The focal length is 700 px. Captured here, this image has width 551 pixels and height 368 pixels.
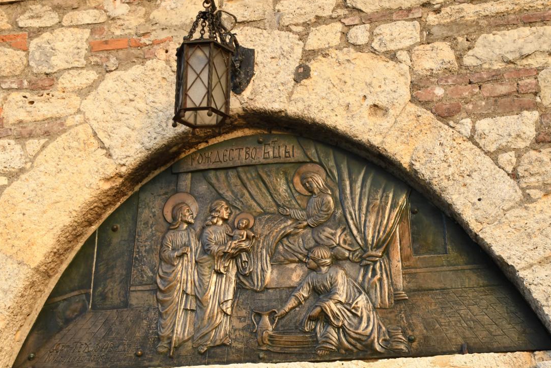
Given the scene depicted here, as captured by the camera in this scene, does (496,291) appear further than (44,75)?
No

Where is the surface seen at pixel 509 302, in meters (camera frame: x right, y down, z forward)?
(1.02, 0.51, 3.04)

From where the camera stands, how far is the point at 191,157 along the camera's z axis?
3.69 metres

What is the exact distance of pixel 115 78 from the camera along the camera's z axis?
3699mm

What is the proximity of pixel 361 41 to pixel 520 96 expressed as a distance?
80 cm

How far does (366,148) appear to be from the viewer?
337 centimetres

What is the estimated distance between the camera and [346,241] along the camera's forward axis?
10.9 ft

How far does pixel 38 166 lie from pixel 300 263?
56.6 inches

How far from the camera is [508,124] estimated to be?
3.16 m

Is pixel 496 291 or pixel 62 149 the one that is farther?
pixel 62 149

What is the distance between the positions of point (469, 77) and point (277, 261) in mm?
1247

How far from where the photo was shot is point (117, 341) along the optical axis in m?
3.38

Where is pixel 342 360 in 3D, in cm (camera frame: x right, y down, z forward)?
(29, 78, 310)

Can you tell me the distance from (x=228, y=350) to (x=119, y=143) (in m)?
1.18

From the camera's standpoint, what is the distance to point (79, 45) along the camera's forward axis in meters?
3.81

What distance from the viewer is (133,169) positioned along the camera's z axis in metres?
3.58

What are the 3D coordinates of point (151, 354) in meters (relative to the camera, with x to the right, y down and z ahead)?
(-0.59, 0.80, 3.32)

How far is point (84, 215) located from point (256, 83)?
3.60 feet

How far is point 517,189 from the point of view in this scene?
3.05m

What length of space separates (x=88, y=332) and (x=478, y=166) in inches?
79.3
